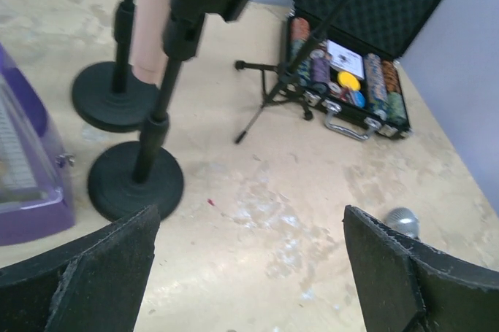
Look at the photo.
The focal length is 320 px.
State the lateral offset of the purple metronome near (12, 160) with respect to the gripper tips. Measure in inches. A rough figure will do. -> left by 7 inches
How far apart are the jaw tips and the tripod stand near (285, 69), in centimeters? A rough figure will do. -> 35 centimeters
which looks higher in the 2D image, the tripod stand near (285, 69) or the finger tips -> the tripod stand near (285, 69)
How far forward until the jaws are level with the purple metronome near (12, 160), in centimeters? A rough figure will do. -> 7 centimeters
